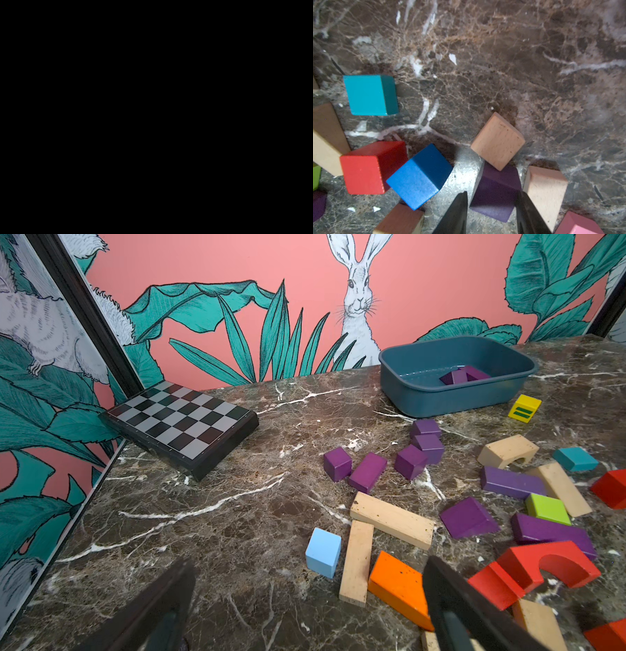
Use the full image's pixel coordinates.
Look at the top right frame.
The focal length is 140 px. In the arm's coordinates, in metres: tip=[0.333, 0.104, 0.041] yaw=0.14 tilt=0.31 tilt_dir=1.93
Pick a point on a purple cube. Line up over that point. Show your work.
Purple cube: at (497, 178)
Going straight down, the gripper lands at: (490, 199)
Gap right in the picture ≈ 0.004 m
Gap up in the picture ≈ 0.014 m
Picture right, in the arm's axes = (cos(yaw), sin(yaw)) = (cos(0.14), sin(0.14)) = (0.990, 0.140)
Picture up, in the arm's axes = (-sin(yaw), cos(yaw)) = (-0.140, 0.990)
Move = gap right × picture right + gap up × picture up = 0.004 × (0.990, 0.140) + 0.014 × (-0.140, 0.990) = (0.002, 0.014) m
Target = tip + move = (0.333, 0.104) + (0.002, 0.014) = (0.335, 0.118) m
Length of the move = √(0.002² + 0.014²) = 0.014 m
Lined up before moving (within 0.02 m)? 0.014 < 0.02, so yes
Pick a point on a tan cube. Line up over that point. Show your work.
Tan cube: at (498, 141)
Going straight down, the gripper lands at: (490, 199)
Gap right in the picture ≈ 0.004 m
Gap up in the picture ≈ 0.038 m
Picture right, in the arm's axes = (cos(yaw), sin(yaw)) = (cos(0.14), sin(0.14)) = (0.990, 0.140)
Picture up, in the arm's axes = (-sin(yaw), cos(yaw)) = (-0.140, 0.990)
Move = gap right × picture right + gap up × picture up = 0.004 × (0.990, 0.140) + 0.038 × (-0.140, 0.990) = (-0.001, 0.038) m
Target = tip + move = (0.333, 0.104) + (-0.001, 0.038) = (0.332, 0.142) m
Length of the move = √((-0.001)² + 0.038²) = 0.038 m
Lined up before moving (within 0.02 m)? 0.038 ≥ 0.02, so no
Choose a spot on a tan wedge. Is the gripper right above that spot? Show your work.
Tan wedge: at (544, 190)
Going straight down, the gripper lands at: (490, 199)
Gap right in the picture ≈ 0.042 m
Gap up in the picture ≈ -0.002 m
Picture right, in the arm's axes = (cos(yaw), sin(yaw)) = (cos(0.14), sin(0.14)) = (0.990, 0.140)
Picture up, in the arm's axes = (-sin(yaw), cos(yaw)) = (-0.140, 0.990)
Move = gap right × picture right + gap up × picture up = 0.042 × (0.990, 0.140) + (-0.002) × (-0.140, 0.990) = (0.042, 0.004) m
Target = tip + move = (0.333, 0.104) + (0.042, 0.004) = (0.375, 0.108) m
Length of the move = √(0.042² + 0.004²) = 0.042 m
Lined up (within 0.02 m)? 0.042 ≥ 0.02, so no
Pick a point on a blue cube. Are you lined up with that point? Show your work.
Blue cube: at (419, 176)
Going straight down, the gripper lands at: (490, 199)
Gap right in the picture ≈ -0.050 m
Gap up in the picture ≈ 0.015 m
Picture right, in the arm's axes = (cos(yaw), sin(yaw)) = (cos(0.14), sin(0.14)) = (0.990, 0.140)
Picture up, in the arm's axes = (-sin(yaw), cos(yaw)) = (-0.140, 0.990)
Move = gap right × picture right + gap up × picture up = -0.050 × (0.990, 0.140) + 0.015 × (-0.140, 0.990) = (-0.052, 0.008) m
Target = tip + move = (0.333, 0.104) + (-0.052, 0.008) = (0.281, 0.112) m
Length of the move = √((-0.052)² + 0.008²) = 0.053 m
Lined up (within 0.02 m)? 0.053 ≥ 0.02, so no
